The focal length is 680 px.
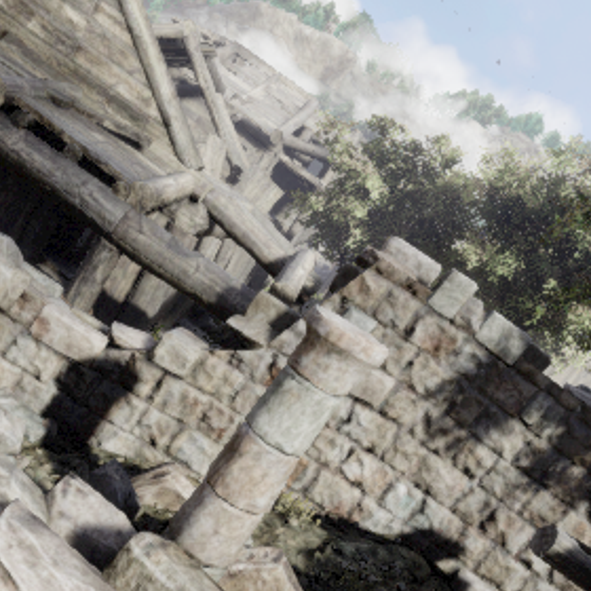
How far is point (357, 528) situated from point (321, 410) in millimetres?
3317

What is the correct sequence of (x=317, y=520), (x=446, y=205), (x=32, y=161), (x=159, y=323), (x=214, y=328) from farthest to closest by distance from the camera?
(x=446, y=205), (x=214, y=328), (x=159, y=323), (x=32, y=161), (x=317, y=520)

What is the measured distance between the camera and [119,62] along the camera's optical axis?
11413 mm

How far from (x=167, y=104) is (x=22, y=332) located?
5.54m

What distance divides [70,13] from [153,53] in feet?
4.80

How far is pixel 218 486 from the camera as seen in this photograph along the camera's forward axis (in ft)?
15.1

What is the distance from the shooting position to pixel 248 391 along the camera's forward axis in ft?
23.8

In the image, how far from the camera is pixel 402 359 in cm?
728

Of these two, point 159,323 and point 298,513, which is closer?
point 298,513

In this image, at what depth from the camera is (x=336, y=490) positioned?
24.1 feet

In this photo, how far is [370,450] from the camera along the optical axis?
24.0ft

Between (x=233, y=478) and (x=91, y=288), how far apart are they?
537cm

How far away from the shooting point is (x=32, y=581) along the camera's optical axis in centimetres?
376

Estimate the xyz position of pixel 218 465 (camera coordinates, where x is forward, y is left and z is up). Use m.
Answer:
(4.68, 0.55, -1.23)

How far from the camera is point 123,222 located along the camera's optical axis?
361 inches

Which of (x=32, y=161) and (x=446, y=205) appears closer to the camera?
(x=32, y=161)

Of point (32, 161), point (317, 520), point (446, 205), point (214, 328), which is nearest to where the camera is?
point (317, 520)

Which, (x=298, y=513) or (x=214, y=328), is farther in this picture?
(x=214, y=328)

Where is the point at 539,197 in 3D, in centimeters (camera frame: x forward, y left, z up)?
(2058, -712, 273)

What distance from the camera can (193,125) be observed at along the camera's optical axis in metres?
25.3

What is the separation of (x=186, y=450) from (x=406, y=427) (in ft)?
7.98

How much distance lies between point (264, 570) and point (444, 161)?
18694mm

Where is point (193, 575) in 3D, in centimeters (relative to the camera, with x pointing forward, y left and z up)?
(433, 70, -190)
